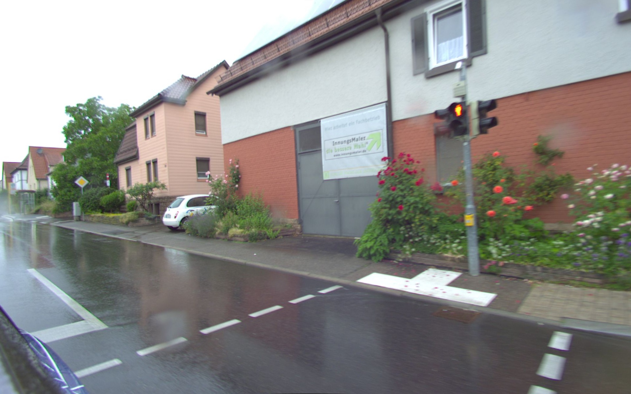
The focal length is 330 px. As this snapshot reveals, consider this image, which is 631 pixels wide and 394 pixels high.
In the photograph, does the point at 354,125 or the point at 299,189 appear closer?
the point at 354,125

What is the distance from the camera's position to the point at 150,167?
20.3 metres

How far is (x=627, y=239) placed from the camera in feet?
15.1

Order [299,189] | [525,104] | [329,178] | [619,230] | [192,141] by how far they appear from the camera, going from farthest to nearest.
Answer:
[192,141] → [299,189] → [329,178] → [525,104] → [619,230]

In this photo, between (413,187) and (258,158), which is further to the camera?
(258,158)

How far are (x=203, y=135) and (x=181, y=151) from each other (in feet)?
6.30

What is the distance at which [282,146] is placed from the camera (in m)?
12.0

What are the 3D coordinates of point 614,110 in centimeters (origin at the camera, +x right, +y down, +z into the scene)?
(549, -150, 594)

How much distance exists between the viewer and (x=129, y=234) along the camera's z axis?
48.2 ft

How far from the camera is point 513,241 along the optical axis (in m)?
6.14

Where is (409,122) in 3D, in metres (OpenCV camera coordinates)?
(2.62, -1.88, 8.62)

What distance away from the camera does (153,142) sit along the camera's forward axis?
65.6 ft

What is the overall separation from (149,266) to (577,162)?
21.0 m

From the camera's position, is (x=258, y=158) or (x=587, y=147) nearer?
(x=587, y=147)

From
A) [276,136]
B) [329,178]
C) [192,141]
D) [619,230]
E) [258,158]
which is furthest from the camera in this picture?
[192,141]

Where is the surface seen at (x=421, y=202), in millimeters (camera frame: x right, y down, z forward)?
(2129, 129, 6308)

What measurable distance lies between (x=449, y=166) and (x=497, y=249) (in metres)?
2.67

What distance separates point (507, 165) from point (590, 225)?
2.09m

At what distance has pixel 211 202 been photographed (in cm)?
1316

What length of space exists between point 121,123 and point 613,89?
128 feet

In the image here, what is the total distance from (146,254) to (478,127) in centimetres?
1773

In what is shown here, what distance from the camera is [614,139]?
596 centimetres

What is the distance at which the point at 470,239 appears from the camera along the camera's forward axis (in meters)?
6.74
